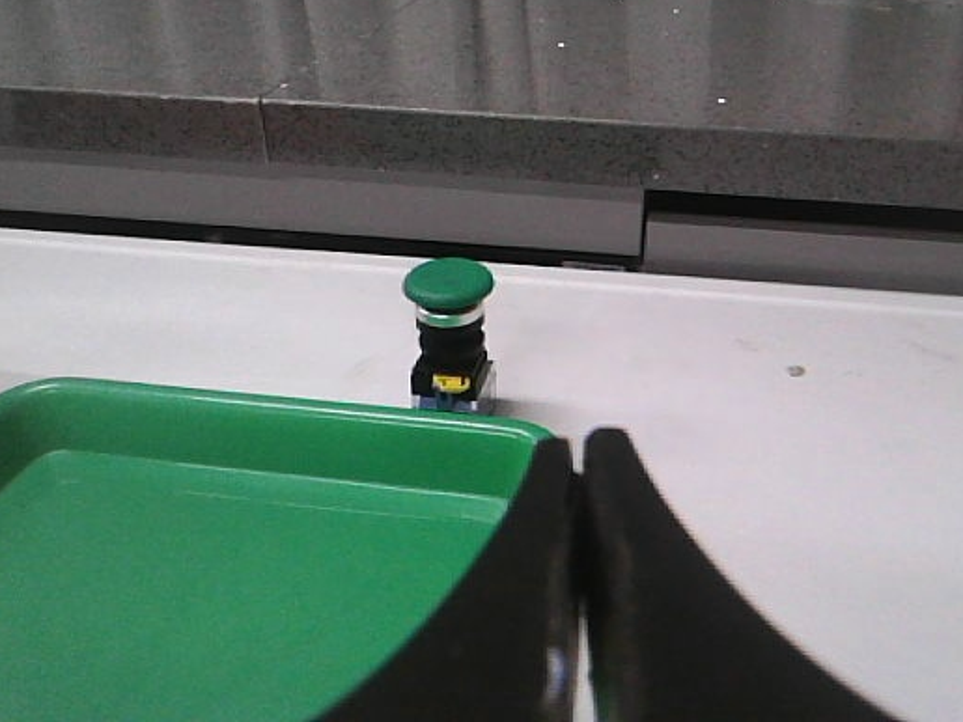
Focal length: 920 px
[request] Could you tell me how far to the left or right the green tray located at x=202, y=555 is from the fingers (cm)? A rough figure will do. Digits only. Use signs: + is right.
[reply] -14
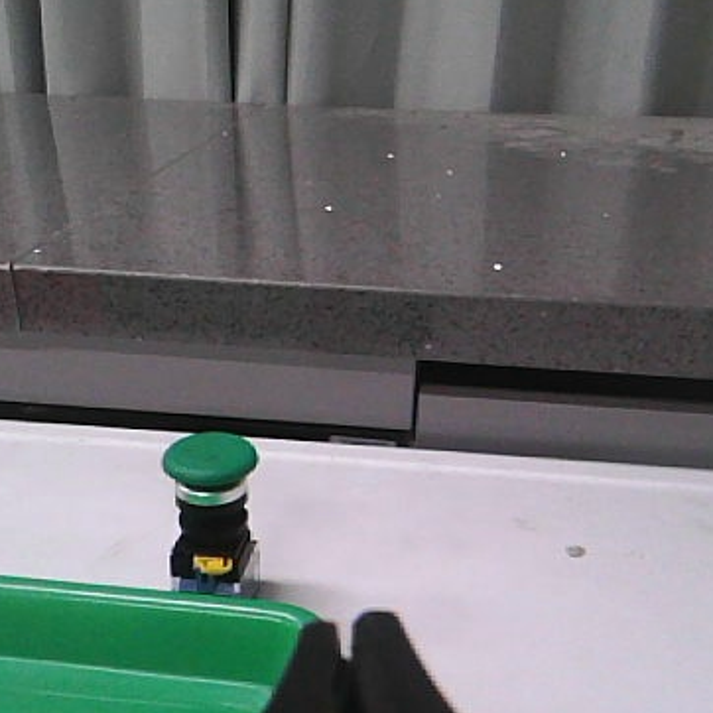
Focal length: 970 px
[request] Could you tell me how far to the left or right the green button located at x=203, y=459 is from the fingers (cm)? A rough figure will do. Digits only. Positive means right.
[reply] -6
